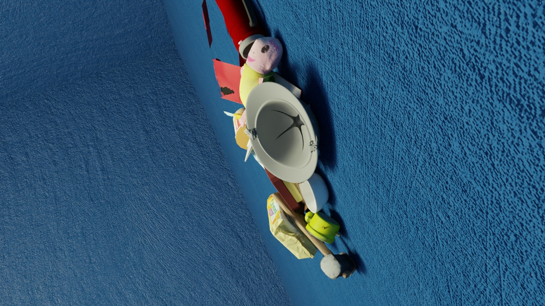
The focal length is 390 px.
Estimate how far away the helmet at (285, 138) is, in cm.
91.2
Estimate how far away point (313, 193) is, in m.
1.011
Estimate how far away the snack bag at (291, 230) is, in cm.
123.1
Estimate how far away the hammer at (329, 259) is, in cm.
109.7
